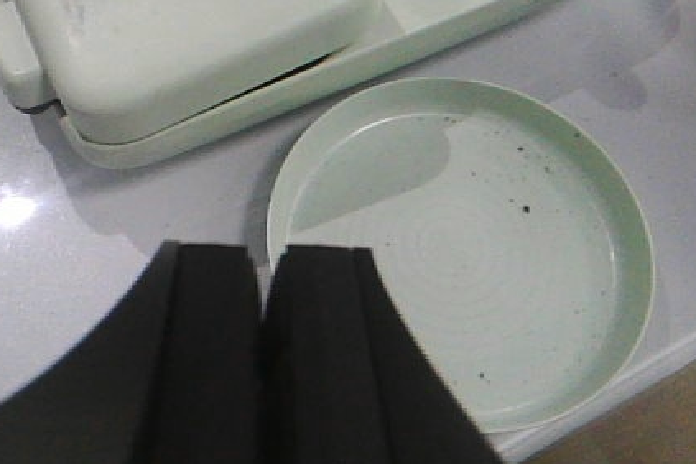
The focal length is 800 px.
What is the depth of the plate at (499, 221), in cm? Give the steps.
Actual size: about 18.3 cm
Opposite edges: (324, 115), (629, 358)
Size in pixels = sqrt((629 - 324)^2 + (358 - 115)^2) = 390 px
Distance = focal length * actual size / size in pixels = 800 * 18.3 / 390 = 37.5 cm
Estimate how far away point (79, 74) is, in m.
0.361
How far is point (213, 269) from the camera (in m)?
0.109
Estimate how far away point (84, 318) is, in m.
0.397
